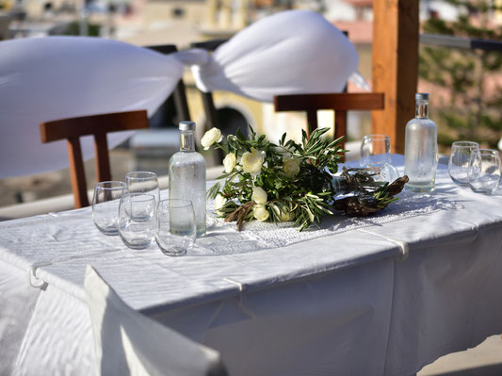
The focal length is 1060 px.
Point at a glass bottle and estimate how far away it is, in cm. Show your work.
Pixel: (187, 177)
Endpoints: (185, 121), (199, 237)
Apparent span = √((199 − 185)² + (237 − 121)²) = 117 px
Real span ≈ 28.1 cm
Depth = focal length × real span / apparent span = 1060 × 28.1 / 117 = 254.6 cm
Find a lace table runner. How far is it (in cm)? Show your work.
Pixel: (315, 231)
Endpoints: (198, 242), (460, 204)
Apparent span = √((460 − 198)² + (242 − 204)²) = 265 px
Real span ≈ 64.8 cm
Depth = focal length × real span / apparent span = 1060 × 64.8 / 265 = 259.2 cm
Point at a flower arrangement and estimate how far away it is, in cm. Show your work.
Pixel: (286, 178)
Endpoints: (222, 174), (399, 189)
Apparent span = √((399 − 222)² + (189 − 174)²) = 178 px
Real span ≈ 43.9 cm
Depth = focal length × real span / apparent span = 1060 × 43.9 / 178 = 261.4 cm
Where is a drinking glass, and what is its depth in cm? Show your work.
Pixel: (175, 226)
Endpoints: (175, 255), (176, 199)
Apparent span = √((176 − 175)² + (255 − 199)²) = 56 px
Real span ≈ 12.7 cm
Depth = focal length × real span / apparent span = 1060 × 12.7 / 56 = 240.4 cm
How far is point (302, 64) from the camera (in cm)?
448.6
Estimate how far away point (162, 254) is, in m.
2.433
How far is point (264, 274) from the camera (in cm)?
229.3
